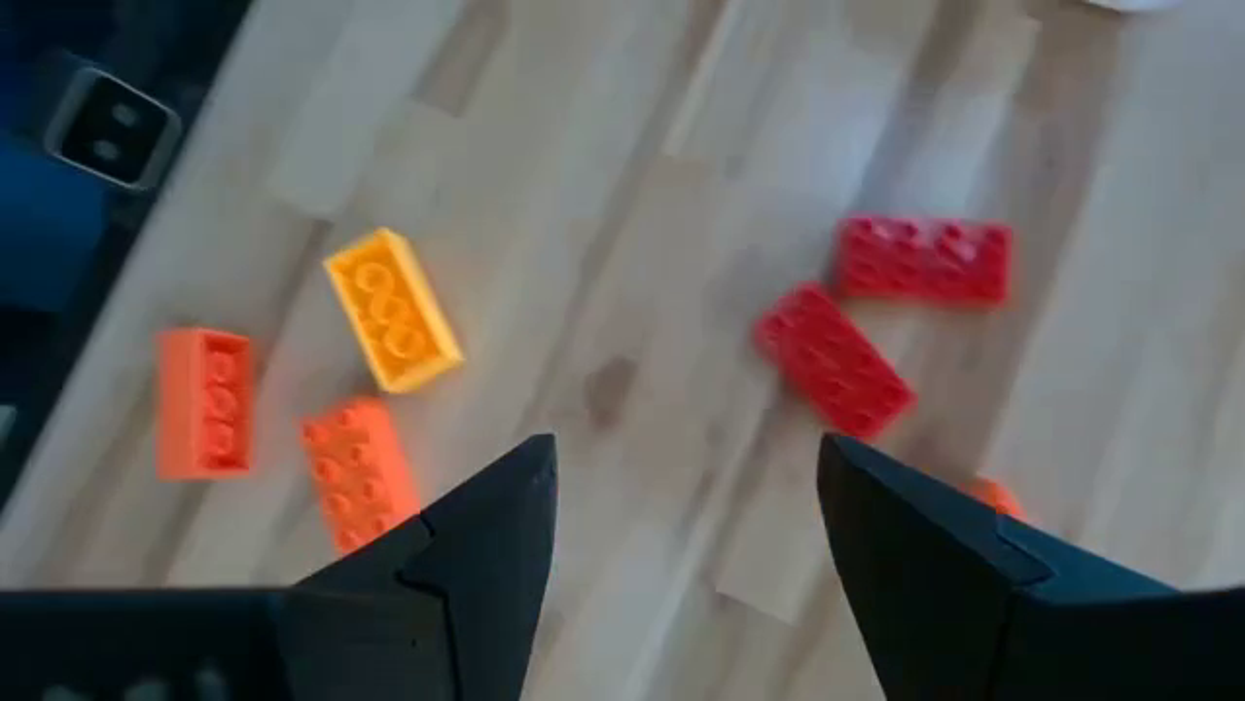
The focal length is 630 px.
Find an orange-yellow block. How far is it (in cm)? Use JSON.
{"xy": [378, 275], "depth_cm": 27.4}
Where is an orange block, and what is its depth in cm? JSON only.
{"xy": [205, 357], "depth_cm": 27.3}
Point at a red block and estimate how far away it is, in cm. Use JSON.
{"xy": [837, 368], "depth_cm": 24.6}
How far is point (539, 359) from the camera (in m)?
0.28
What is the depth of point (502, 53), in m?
0.30
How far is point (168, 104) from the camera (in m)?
0.30
